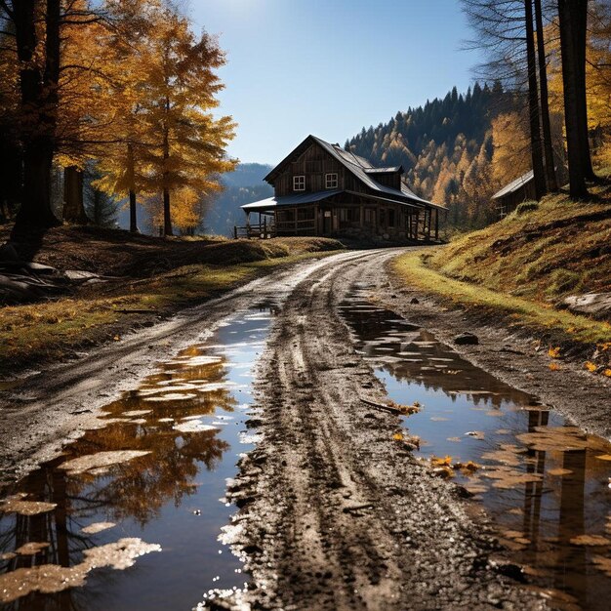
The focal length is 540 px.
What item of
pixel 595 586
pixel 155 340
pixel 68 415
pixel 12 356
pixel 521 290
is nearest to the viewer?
pixel 595 586

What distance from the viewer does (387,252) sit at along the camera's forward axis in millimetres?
33562

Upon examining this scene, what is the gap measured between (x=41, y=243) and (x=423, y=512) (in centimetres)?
1854

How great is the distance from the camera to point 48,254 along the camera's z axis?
17797 millimetres

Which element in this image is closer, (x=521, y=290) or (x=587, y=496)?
(x=587, y=496)

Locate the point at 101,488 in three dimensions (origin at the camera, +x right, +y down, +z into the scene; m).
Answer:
(-1.40, 1.25, 3.71)

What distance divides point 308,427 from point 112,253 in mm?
18058

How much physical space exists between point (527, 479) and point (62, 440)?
12.3ft

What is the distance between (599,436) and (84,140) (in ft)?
65.8

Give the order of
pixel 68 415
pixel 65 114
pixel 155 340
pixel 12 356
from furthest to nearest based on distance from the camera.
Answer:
1. pixel 65 114
2. pixel 155 340
3. pixel 12 356
4. pixel 68 415

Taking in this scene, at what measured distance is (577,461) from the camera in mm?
4160

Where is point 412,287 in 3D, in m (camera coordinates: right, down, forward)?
(3.40, -0.57, 17.23)

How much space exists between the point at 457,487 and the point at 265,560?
1.51 metres

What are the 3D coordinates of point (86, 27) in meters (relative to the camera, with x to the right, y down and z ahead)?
(-8.90, -11.28, 22.03)

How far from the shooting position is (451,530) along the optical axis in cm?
304

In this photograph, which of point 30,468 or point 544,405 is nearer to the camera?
point 30,468

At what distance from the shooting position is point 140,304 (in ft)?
41.8

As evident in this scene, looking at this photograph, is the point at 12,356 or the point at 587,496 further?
the point at 12,356

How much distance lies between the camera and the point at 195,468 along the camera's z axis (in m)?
4.09

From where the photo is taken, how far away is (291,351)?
8336 mm

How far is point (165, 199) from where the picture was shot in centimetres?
3341

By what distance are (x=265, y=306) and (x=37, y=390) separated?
7.90m

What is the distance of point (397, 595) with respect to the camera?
7.98 ft
